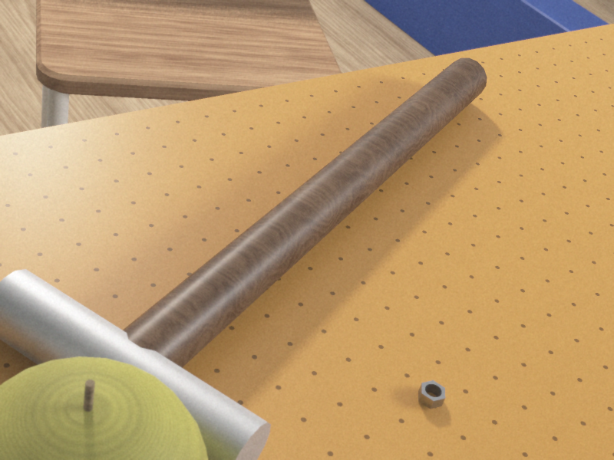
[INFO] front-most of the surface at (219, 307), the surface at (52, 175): the surface at (219, 307)
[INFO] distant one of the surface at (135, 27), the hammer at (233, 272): the surface at (135, 27)
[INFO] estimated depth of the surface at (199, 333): 35.5cm
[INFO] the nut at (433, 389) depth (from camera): 38.0cm
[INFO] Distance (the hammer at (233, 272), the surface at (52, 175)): 11.7cm
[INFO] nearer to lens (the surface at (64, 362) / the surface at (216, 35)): the surface at (64, 362)
